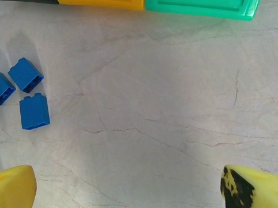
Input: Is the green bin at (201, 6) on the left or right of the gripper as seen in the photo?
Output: right
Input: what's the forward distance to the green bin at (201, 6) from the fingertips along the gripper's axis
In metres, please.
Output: 0.200
